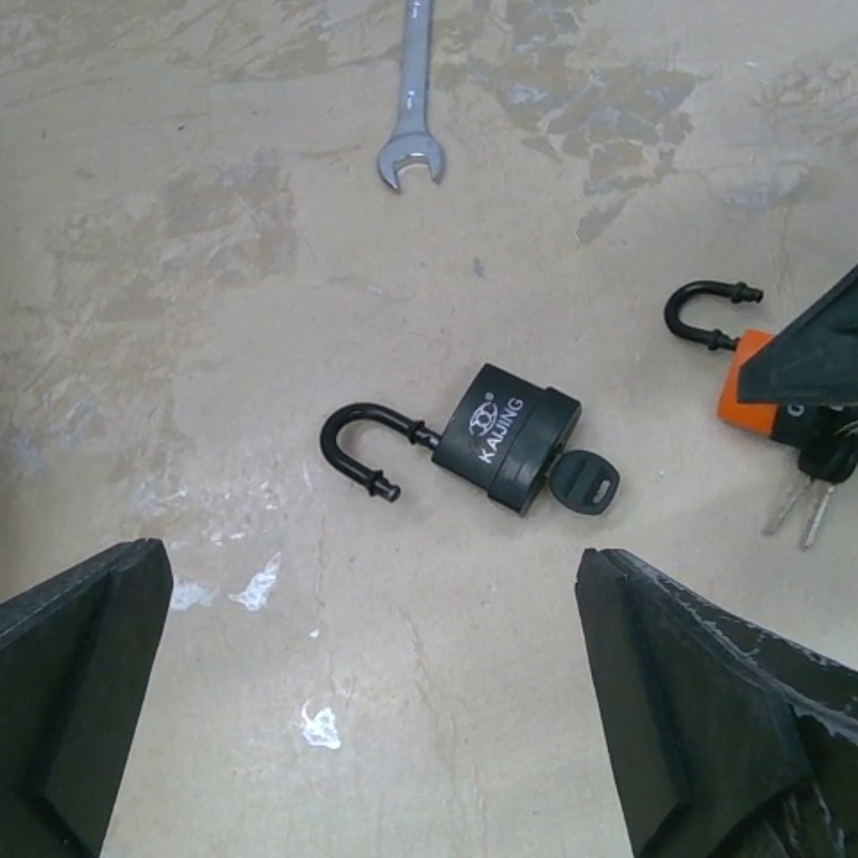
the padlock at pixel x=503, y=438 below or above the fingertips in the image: above
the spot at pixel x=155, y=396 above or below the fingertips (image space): above
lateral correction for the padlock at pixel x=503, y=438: right by 4.8 centimetres
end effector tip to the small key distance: 26.4 centimetres
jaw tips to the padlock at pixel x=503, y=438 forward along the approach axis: 14.2 centimetres
